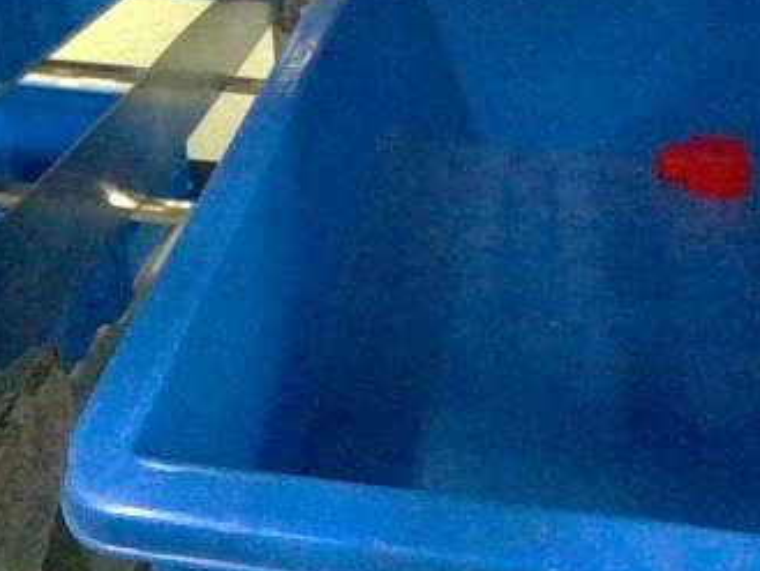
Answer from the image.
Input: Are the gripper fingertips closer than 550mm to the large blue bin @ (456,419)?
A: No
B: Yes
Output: B: Yes
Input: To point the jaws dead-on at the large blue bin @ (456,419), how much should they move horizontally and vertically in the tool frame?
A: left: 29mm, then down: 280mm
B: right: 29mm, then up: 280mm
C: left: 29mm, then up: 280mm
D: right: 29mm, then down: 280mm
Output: D: right: 29mm, then down: 280mm
